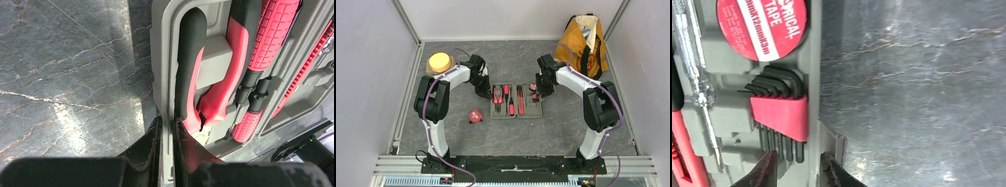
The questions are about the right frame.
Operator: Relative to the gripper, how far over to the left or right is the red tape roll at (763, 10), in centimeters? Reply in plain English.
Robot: The left/right displacement of the red tape roll at (763, 10) relative to the tool tip is 1.5cm to the left.
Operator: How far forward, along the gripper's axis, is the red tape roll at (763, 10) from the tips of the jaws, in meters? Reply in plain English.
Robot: The fingertips would draw level with the red tape roll at (763, 10) after a forward move of 0.041m.
